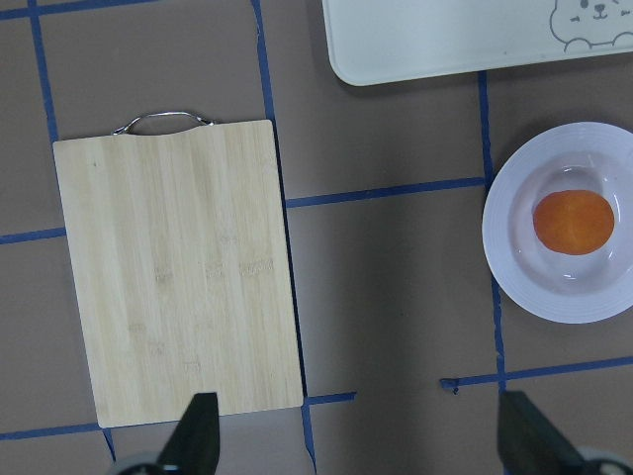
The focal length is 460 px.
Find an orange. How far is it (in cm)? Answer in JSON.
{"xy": [575, 222], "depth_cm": 46.8}
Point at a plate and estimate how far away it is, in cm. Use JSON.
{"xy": [584, 155], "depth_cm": 50.8}
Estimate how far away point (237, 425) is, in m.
0.553
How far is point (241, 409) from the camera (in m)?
0.542
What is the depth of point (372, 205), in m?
0.528
